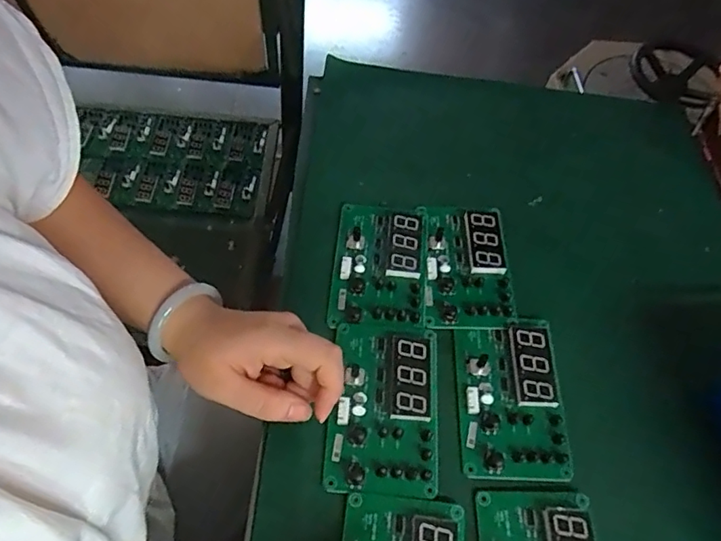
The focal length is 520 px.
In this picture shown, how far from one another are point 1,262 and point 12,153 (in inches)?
2.09

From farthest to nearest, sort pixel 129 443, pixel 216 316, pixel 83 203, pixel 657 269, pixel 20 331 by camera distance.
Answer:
pixel 657 269
pixel 83 203
pixel 216 316
pixel 129 443
pixel 20 331

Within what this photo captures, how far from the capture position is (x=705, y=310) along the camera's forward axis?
1.469 feet

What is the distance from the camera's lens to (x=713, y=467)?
381mm

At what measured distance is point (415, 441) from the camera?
0.36m

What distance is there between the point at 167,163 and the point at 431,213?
76.5cm

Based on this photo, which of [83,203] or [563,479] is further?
[83,203]

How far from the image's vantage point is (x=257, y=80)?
41.60 inches

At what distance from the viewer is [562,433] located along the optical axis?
369mm

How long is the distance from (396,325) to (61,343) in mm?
234

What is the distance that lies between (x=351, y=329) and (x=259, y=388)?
9.9cm

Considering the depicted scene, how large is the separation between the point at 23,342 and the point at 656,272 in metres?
0.49

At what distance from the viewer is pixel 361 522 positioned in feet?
1.10

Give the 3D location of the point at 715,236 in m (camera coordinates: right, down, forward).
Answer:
(0.331, -0.031, 0.487)

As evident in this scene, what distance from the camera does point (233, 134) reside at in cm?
112.1

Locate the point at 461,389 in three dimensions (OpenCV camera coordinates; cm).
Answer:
(7.5, 8.8, 38.5)

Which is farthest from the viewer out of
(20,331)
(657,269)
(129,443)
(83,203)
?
(657,269)

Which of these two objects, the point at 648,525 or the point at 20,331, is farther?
the point at 648,525

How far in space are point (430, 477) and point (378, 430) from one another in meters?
0.05

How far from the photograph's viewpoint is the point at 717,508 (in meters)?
0.36

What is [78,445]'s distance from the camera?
0.24m

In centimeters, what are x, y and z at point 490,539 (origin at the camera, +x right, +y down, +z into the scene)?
(8.4, 17.3, 33.6)
